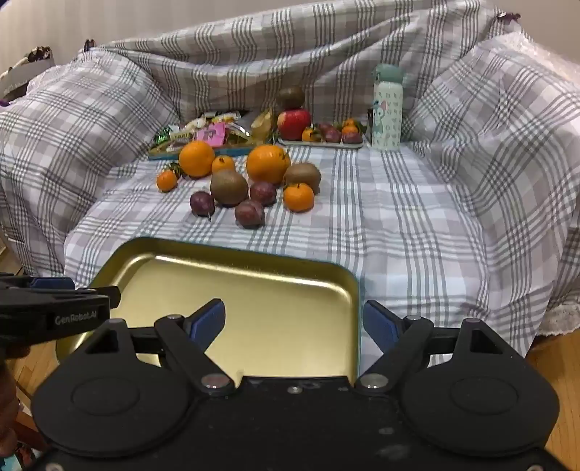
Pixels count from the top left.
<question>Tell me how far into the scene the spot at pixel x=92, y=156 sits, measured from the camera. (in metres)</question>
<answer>About 0.447 metres.</answer>
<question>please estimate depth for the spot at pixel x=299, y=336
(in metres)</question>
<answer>I'd say 0.264 metres.</answer>
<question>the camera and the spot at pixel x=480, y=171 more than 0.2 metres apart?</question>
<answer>yes</answer>
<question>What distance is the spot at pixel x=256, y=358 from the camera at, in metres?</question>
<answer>Close to 0.246 metres.</answer>
